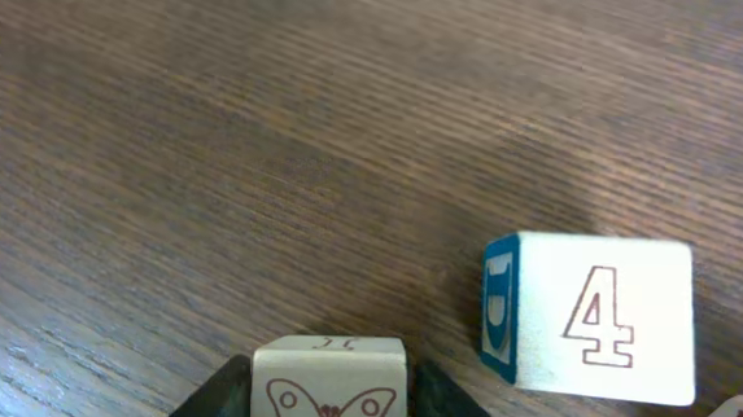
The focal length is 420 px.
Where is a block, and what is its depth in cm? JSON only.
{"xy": [588, 302], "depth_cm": 8.1}
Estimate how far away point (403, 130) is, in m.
0.122
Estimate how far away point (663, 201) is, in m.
0.111
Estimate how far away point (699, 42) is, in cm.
11.6
